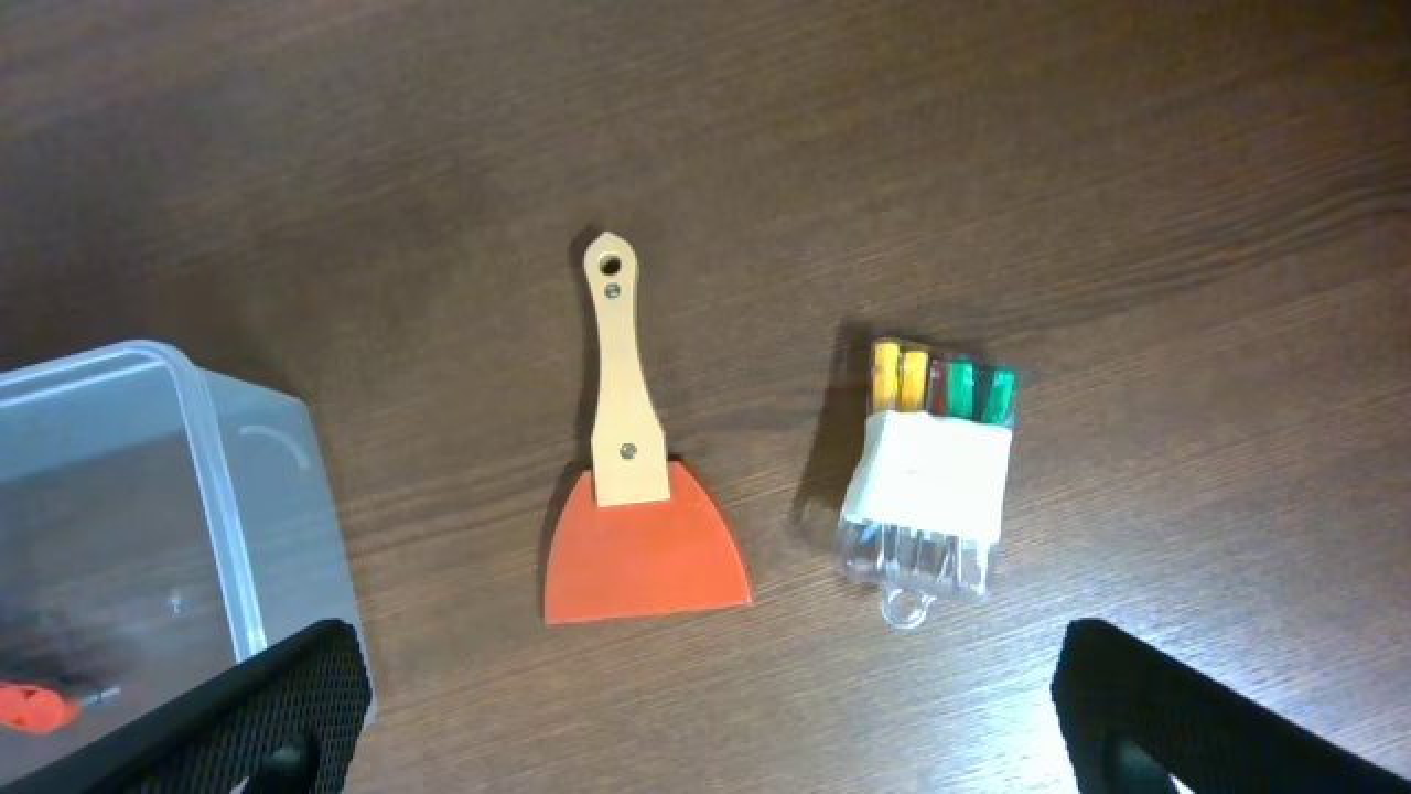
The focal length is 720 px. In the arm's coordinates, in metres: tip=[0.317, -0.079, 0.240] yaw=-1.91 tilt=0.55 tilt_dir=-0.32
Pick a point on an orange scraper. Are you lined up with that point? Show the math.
Orange scraper: at (644, 554)
Spot straight below the gripper: (708, 531)
Offset right in the image ≈ -0.030 m
Offset up in the image ≈ -0.012 m
Image right, in the arm's axes = (cos(yaw), sin(yaw)) = (cos(-1.91), sin(-1.91)) = (-0.333, -0.943)
Image up, in the arm's axes = (-sin(yaw), cos(yaw)) = (0.943, -0.333)
Move = offset right · image right + offset up · image up = -0.030 · (-0.333, -0.943) + (-0.012) · (0.943, -0.333) = (-0.001, 0.032) m
Target = tip + move = (0.317, -0.079) + (-0.001, 0.032) = (0.316, -0.047) m
Length of the move = √((-0.001)² + 0.032²) = 0.032 m
Lined up (within 0.02 m)? 0.032 ≥ 0.02, so no
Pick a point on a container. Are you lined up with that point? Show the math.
Container: at (173, 561)
Spot straight below the gripper: (708, 531)
Offset right in the image ≈ -0.265 m
Offset up in the image ≈ -0.019 m
Image right, in the arm's axes = (cos(yaw), sin(yaw)) = (cos(-1.91), sin(-1.91)) = (-0.333, -0.943)
Image up, in the arm's axes = (-sin(yaw), cos(yaw)) = (0.943, -0.333)
Move = offset right · image right + offset up · image up = -0.265 · (-0.333, -0.943) + (-0.019) · (0.943, -0.333) = (0.070, 0.256) m
Target = tip + move = (0.317, -0.079) + (0.070, 0.256) = (0.387, 0.177) m
Length of the move = √(0.070² + 0.256²) = 0.265 m
Lined up (within 0.02 m)? 0.265 ≥ 0.02, so no
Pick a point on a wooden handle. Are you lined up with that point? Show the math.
Wooden handle: at (629, 442)
Spot straight below the gripper: (708, 531)
Offset right in the image ≈ -0.038 m
Offset up in the image ≈ 0.041 m
Image right, in the arm's axes = (cos(yaw), sin(yaw)) = (cos(-1.91), sin(-1.91)) = (-0.333, -0.943)
Image up, in the arm's axes = (-sin(yaw), cos(yaw)) = (0.943, -0.333)
Move = offset right · image right + offset up · image up = -0.038 · (-0.333, -0.943) + 0.041 · (0.943, -0.333) = (0.051, 0.022) m
Target = tip + move = (0.317, -0.079) + (0.051, 0.022) = (0.368, -0.057) m
Length of the move = √(0.051² + 0.022²) = 0.056 m
Lined up (within 0.02 m)? 0.056 ≥ 0.02, so no
